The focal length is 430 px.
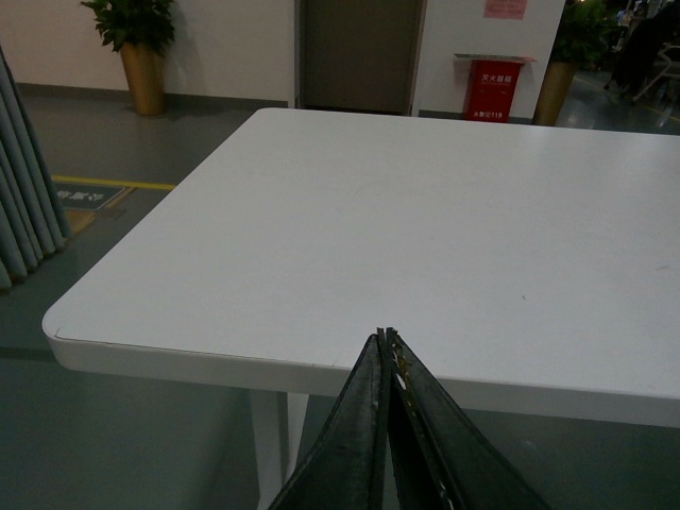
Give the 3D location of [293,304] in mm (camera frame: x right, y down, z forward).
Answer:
(-32, 30, 292)

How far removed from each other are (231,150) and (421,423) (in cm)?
55.6

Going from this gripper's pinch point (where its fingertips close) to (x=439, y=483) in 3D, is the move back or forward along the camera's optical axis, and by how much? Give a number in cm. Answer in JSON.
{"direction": "back", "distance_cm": 4.0}

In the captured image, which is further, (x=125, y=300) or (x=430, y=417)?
(x=125, y=300)

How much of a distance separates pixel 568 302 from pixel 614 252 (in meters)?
0.112

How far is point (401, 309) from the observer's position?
293 mm

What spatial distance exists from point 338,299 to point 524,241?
0.196m

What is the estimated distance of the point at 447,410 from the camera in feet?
0.243

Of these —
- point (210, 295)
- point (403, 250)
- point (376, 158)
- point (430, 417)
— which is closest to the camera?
point (430, 417)

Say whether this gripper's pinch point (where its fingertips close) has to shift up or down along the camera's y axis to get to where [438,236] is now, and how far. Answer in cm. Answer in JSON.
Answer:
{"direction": "up", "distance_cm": 4.4}

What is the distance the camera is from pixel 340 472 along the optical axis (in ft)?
0.199

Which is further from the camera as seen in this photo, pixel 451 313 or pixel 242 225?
pixel 242 225

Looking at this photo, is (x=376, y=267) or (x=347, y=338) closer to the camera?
(x=347, y=338)

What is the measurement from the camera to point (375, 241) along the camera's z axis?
0.374 metres

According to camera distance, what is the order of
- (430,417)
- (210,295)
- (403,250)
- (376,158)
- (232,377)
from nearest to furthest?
(430,417) < (232,377) < (210,295) < (403,250) < (376,158)

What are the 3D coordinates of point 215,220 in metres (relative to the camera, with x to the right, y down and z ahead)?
(-0.117, -0.038, 0.396)

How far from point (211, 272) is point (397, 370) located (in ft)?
0.856

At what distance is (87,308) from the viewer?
277mm

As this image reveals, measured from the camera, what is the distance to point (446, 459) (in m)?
0.064

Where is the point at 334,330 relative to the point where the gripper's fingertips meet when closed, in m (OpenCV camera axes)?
(-0.013, 0.023, 0.169)

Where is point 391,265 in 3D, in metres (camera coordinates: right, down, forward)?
(0.041, 0.003, 0.342)

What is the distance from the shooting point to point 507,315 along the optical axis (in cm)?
29.2

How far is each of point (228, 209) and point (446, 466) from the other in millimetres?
383

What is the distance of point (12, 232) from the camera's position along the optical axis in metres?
1.463

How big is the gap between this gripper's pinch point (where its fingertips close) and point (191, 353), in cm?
17.9

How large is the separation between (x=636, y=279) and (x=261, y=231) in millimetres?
316

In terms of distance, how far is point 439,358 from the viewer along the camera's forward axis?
0.830ft
